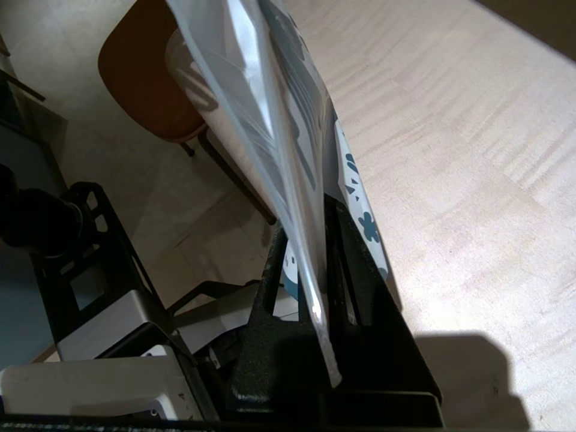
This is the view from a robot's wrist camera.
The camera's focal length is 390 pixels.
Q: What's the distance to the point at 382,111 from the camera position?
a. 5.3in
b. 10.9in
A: b
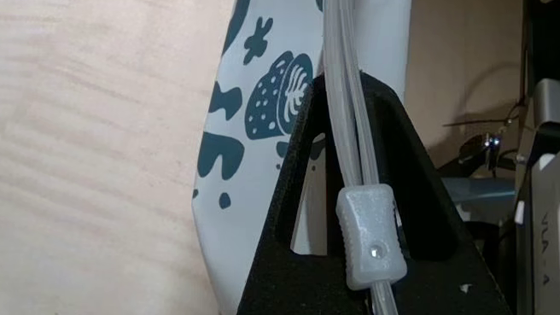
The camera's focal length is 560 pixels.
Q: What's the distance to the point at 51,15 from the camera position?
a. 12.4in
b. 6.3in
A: a
